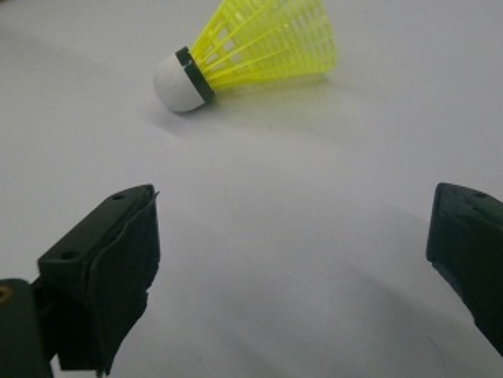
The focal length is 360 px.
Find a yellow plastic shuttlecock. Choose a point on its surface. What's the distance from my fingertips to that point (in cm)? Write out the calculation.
Where the fingertips would meet: pixel (291, 200), depth ≈ 11.2 cm
Yellow plastic shuttlecock: pixel (264, 42), depth ≈ 15.3 cm
Forward = object depth - fingertip depth = 15.3 - 11.2 = 4.1 cm
Right of the fingertips ≈ -0.8 cm
Down from the fingertips ≈ -6.5 cm
Straight-line distance = sqrt(forward^2 + right^2 + down^2) = sqrt(4.1^2 + (-0.8)^2 + (-6.5)^2) = 7.7 cm
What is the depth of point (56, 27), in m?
0.249
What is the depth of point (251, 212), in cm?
13.8
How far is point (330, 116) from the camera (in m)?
0.167
